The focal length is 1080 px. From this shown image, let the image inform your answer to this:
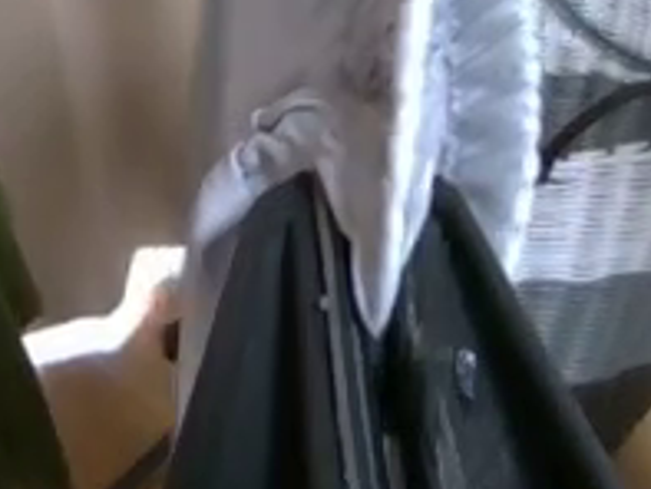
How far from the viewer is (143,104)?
1.09 meters

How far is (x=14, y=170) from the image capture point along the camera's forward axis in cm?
99.2

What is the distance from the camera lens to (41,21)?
0.94 meters

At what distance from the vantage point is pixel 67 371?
120.9 centimetres
